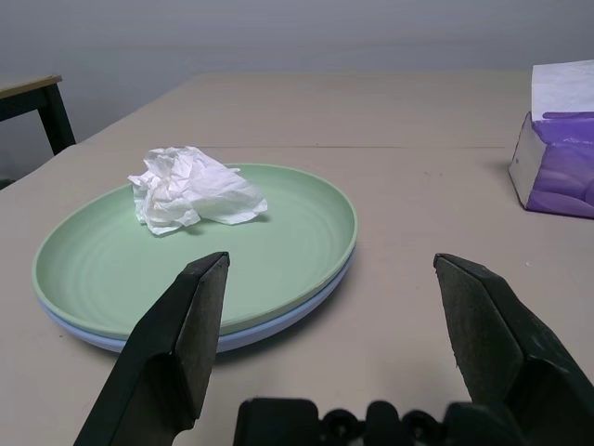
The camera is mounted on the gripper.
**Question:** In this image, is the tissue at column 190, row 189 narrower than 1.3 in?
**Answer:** no

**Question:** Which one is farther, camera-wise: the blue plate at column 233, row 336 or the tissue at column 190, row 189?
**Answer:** the tissue

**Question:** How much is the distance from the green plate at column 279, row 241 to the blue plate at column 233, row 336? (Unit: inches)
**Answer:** 3.6 in

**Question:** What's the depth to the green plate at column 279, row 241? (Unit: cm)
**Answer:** 23.9 cm

